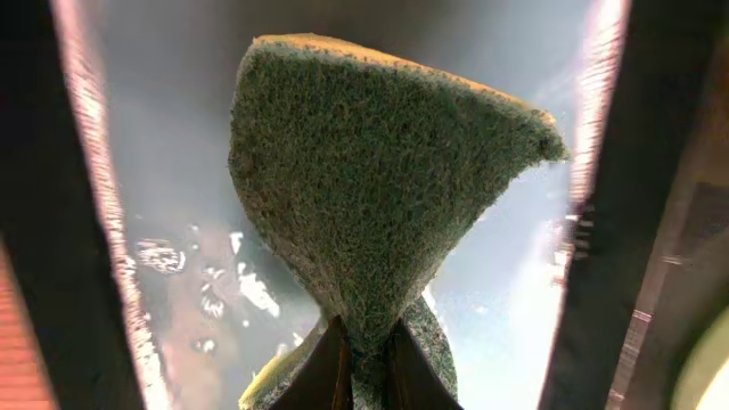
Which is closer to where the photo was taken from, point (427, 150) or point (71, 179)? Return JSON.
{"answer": "point (427, 150)"}
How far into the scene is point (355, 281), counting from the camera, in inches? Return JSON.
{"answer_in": 3.0}
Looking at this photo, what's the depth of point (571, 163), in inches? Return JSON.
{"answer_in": 5.3}
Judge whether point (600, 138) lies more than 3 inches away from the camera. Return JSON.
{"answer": true}
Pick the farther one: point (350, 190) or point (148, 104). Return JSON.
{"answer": "point (148, 104)"}
